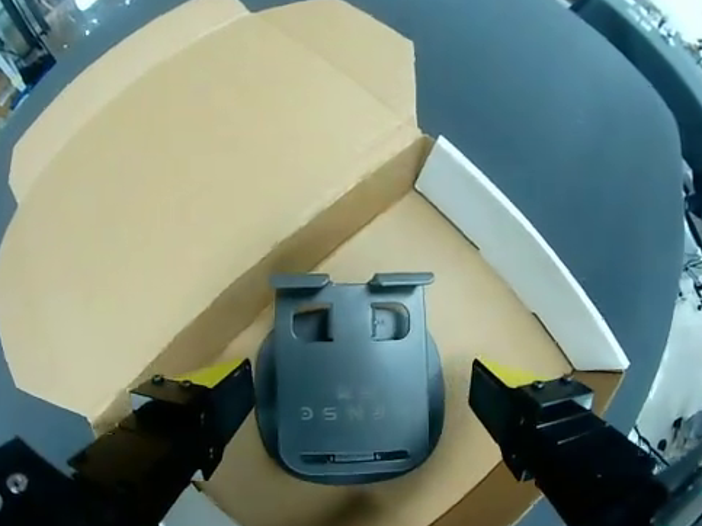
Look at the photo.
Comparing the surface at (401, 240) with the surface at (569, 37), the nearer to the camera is the surface at (401, 240).
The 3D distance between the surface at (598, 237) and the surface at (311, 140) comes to 19 centimetres.
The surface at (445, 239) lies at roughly 15 centimetres from the camera.
